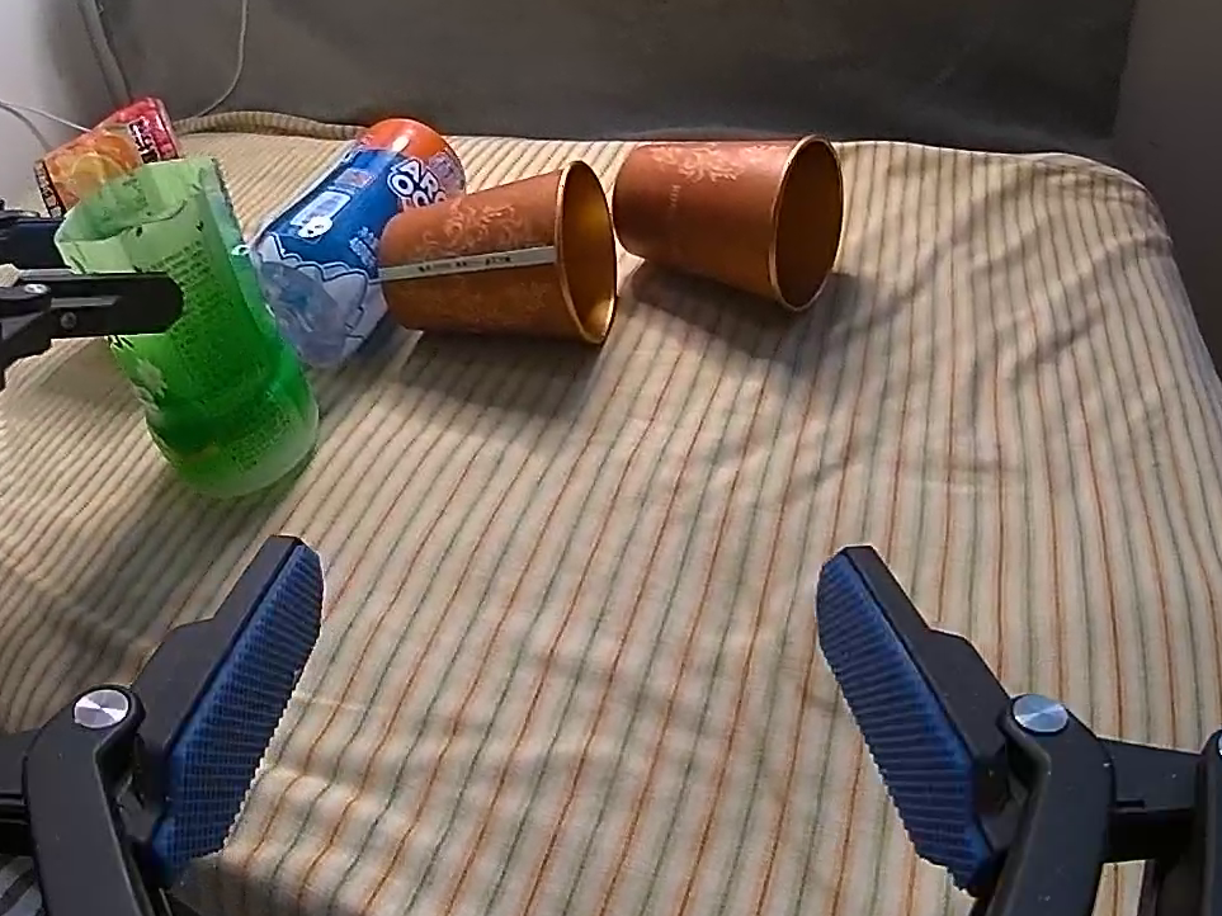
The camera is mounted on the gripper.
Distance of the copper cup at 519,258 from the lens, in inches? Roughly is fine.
Approx. 11 in.
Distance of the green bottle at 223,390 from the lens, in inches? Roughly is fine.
Approx. 10 in.
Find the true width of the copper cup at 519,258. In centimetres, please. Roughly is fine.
Approx. 6 cm.
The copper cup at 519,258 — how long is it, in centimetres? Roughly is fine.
Approx. 10 cm.
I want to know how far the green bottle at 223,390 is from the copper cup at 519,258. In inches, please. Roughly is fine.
Approx. 5 in.
